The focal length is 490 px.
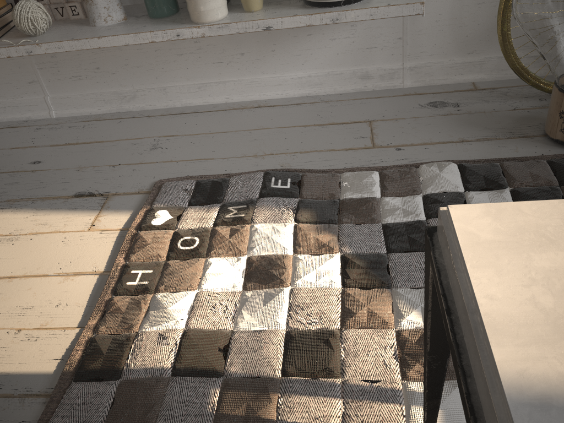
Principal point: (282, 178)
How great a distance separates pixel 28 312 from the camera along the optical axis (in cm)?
113

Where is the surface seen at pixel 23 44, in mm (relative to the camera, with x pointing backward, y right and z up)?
(-1476, -783, 405)

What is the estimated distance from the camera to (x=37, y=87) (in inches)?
74.8

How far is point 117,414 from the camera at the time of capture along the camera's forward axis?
87 cm

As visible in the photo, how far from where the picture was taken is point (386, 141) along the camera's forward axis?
58.8 inches

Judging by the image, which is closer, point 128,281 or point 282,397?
point 282,397

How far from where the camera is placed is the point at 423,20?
163 cm

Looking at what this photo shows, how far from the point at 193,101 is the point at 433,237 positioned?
1486mm

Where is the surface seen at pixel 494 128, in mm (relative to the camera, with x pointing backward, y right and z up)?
(-1476, 643, 152)

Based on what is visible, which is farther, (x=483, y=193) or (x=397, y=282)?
(x=483, y=193)

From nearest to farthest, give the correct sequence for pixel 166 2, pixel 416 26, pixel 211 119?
1. pixel 166 2
2. pixel 416 26
3. pixel 211 119

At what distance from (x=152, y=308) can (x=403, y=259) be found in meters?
0.56

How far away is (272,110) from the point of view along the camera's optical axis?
1.75 metres

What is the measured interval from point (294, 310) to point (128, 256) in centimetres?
46

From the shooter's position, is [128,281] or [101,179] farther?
[101,179]

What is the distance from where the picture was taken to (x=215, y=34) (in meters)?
1.40

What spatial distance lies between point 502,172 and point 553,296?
3.20 feet

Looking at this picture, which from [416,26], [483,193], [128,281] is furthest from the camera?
[416,26]

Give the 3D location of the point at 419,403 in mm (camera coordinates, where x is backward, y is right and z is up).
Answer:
(-813, 230, -377)

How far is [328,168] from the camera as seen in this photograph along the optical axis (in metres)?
1.42

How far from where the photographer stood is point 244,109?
70.2 inches

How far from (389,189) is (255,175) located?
1.24 feet

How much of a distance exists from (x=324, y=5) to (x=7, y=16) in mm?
1060
